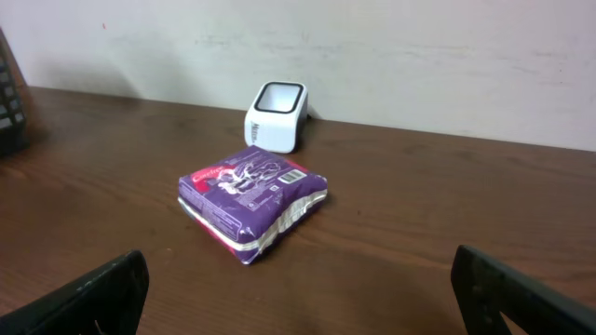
Q1. Tell me whether the white scanner needs to go down or up in the image to reach the barcode.
A1. down

Q2. The white scanner is fixed. To meet it, should the purple package go farther from the camera or closer to the camera? Reply with one of those two words.
A2. farther

Q3. Looking at this image, would you say the gripper sits to the right of the white scanner? True or false?
A3. true

